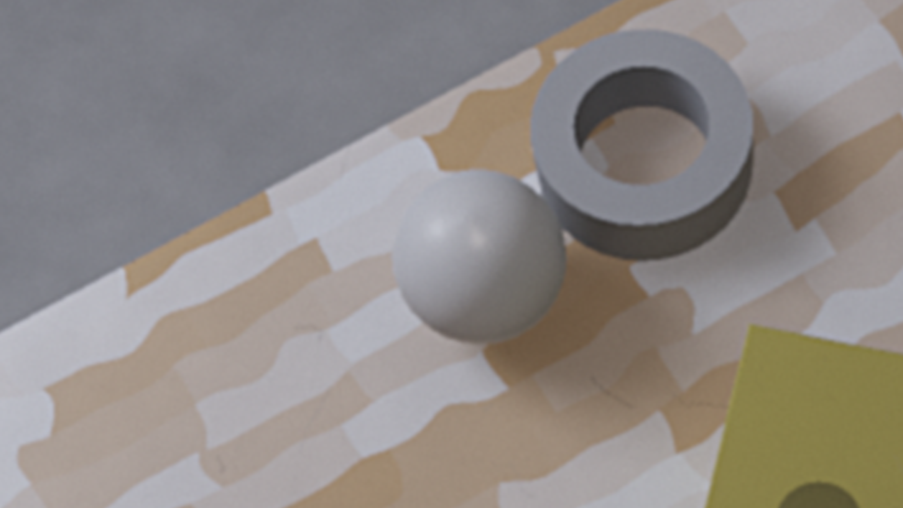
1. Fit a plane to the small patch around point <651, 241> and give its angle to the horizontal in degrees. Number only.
90
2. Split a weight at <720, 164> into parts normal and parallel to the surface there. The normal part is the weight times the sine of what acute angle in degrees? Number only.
89
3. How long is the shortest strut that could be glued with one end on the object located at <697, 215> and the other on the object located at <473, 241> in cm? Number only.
0.4
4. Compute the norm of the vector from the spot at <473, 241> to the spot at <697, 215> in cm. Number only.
5.7
